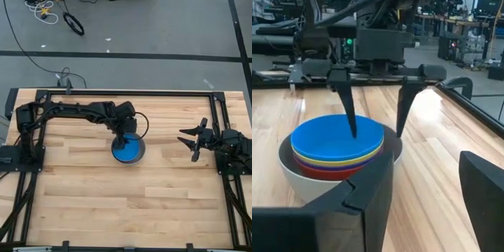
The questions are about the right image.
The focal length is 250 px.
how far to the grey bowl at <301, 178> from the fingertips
20.1 centimetres
